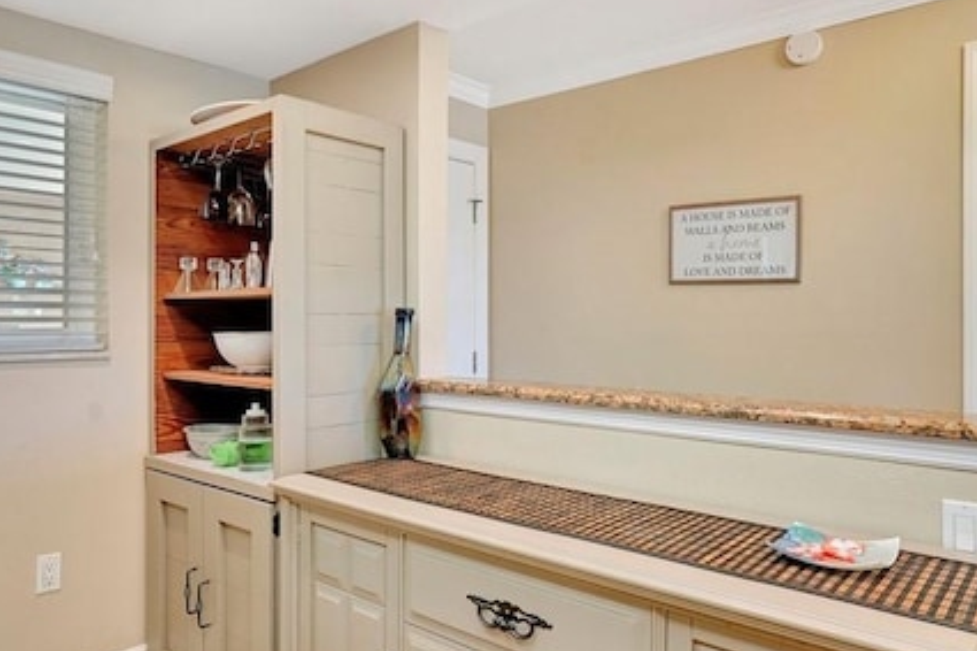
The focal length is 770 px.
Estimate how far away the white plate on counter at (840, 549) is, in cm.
135.4
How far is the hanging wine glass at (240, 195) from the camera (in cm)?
261.3
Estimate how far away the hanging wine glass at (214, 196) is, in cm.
272.7
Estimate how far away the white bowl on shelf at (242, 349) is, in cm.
246.9
